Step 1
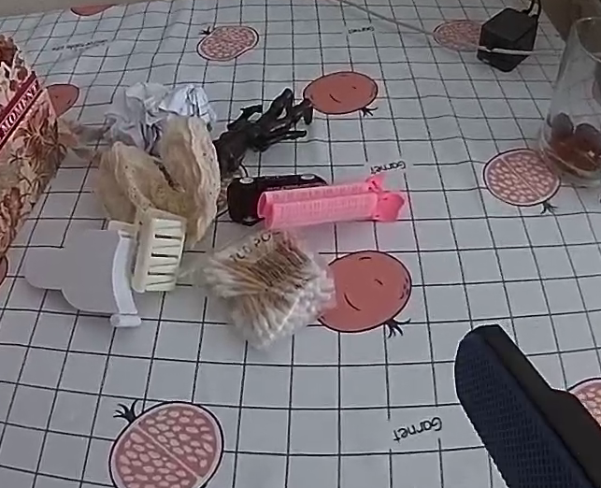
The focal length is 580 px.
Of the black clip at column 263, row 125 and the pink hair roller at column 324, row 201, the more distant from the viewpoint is the black clip.
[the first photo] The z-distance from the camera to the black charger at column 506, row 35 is 520 millimeters.
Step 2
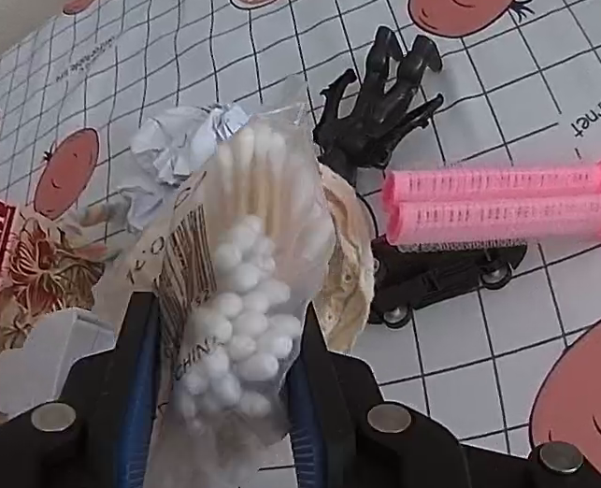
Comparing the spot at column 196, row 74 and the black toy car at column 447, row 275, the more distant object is the spot at column 196, row 74.
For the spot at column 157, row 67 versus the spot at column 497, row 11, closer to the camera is the spot at column 497, row 11.
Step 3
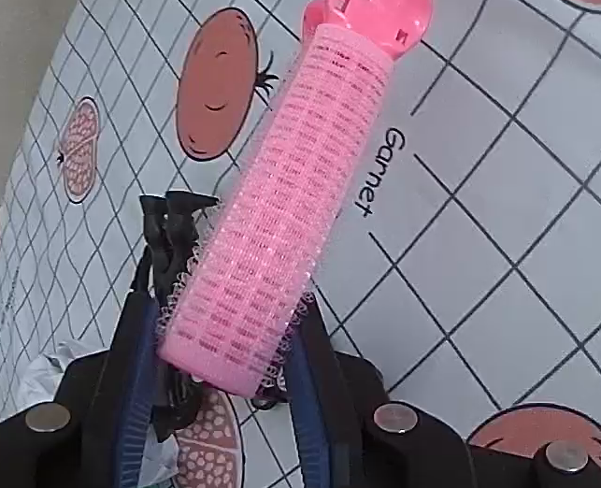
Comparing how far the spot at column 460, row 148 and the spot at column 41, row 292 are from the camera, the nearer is the spot at column 460, row 148.
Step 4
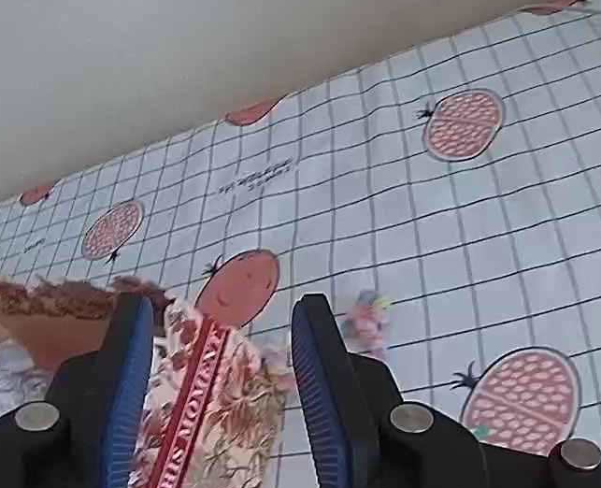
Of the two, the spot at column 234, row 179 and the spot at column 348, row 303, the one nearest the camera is the spot at column 348, row 303.
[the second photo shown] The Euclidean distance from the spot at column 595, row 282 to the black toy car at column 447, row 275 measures 61 millimeters.
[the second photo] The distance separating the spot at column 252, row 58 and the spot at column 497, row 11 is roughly 150 millimeters.
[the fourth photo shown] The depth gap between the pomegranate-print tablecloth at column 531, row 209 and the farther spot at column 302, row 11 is 175 millimeters.
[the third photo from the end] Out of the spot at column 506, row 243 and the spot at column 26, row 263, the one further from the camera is the spot at column 26, row 263.
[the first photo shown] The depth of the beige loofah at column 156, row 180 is 381 millimeters.
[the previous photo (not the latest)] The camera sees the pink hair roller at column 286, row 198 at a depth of 110 millimeters.
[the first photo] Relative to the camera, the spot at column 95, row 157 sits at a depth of 456 millimeters.
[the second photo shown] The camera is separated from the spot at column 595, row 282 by 204 millimeters.
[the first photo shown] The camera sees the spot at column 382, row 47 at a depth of 569 millimeters.
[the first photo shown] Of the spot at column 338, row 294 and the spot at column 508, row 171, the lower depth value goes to the spot at column 338, row 294.
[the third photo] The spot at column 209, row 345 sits 104 millimeters from the camera.
